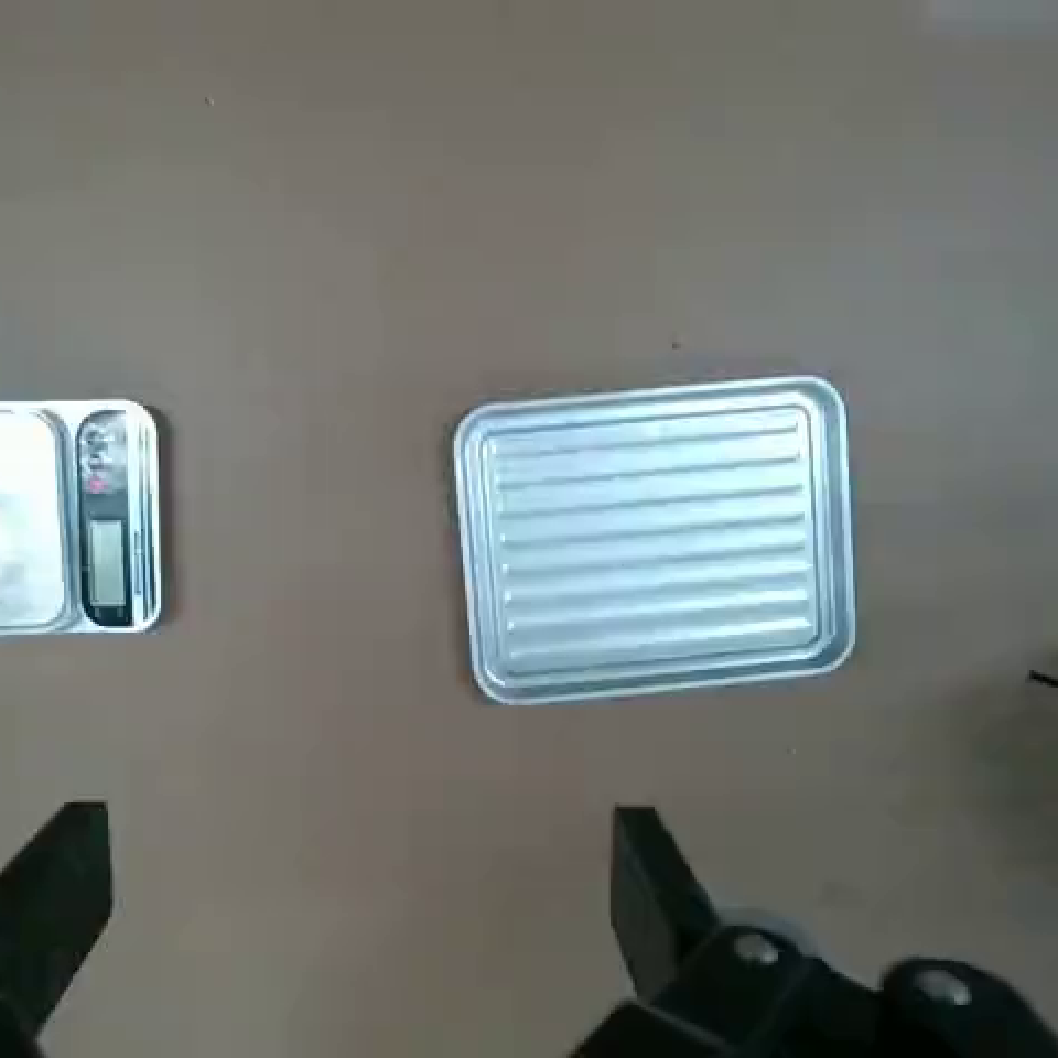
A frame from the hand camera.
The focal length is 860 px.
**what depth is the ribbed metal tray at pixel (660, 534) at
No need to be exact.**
57 cm.

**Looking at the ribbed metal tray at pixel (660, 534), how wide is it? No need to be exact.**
Somewhere near 26 cm.

